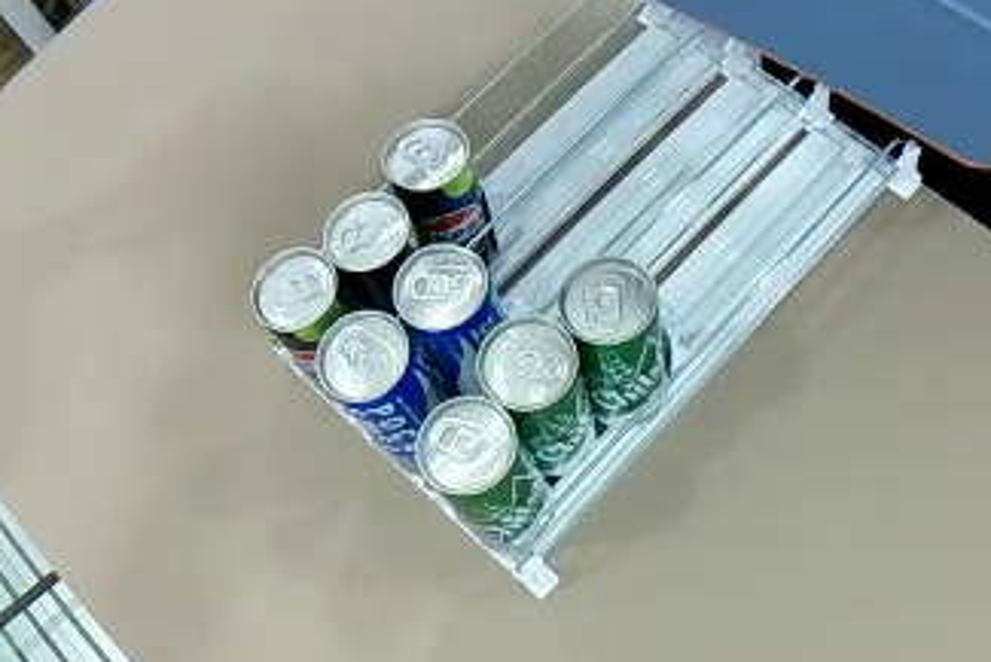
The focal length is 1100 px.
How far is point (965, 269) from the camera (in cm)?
70.2
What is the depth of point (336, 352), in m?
0.562
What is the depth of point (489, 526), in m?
0.613
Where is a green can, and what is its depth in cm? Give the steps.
Position in the image: (477, 465)
Edge pixels: (448, 503), (517, 434)
Apparent size = sqrt((517 - 448)**2 + (503 - 434)**2) = 98 px
Real size ~ 4.8 cm
Depth = focal length * real size / apparent size = 1100 * 4.8 / 98 = 53.9 cm
